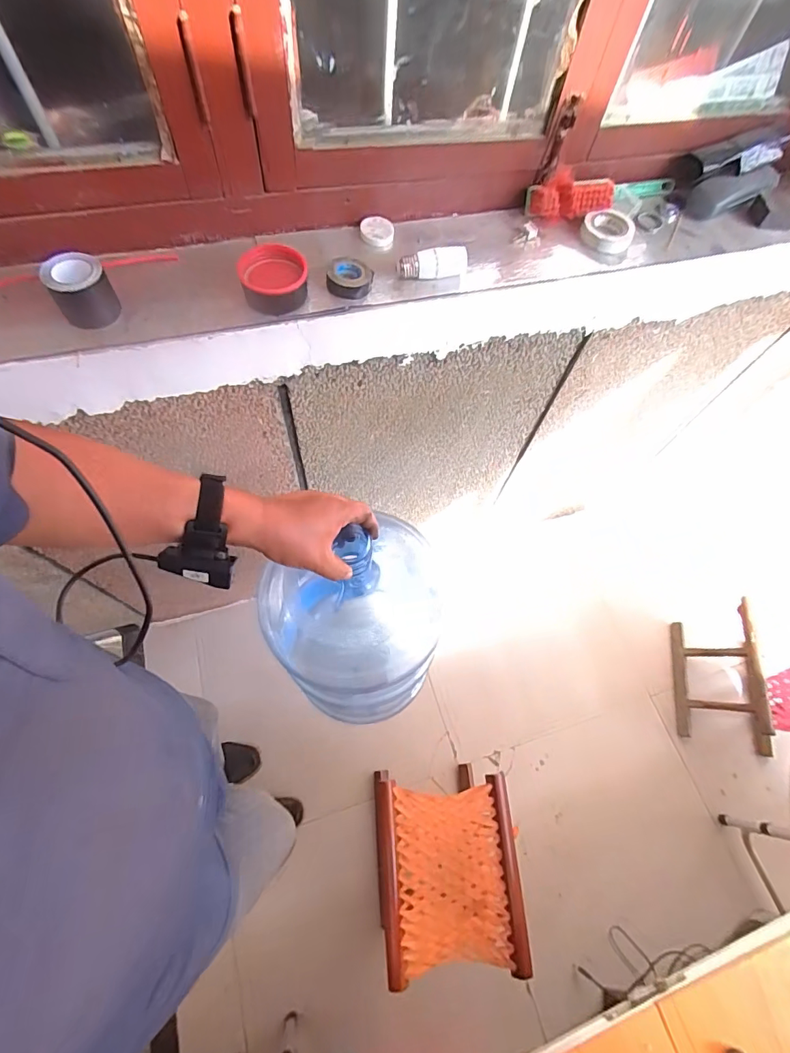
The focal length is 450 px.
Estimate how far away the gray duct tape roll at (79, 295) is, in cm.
50.5
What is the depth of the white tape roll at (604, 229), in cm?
62.5
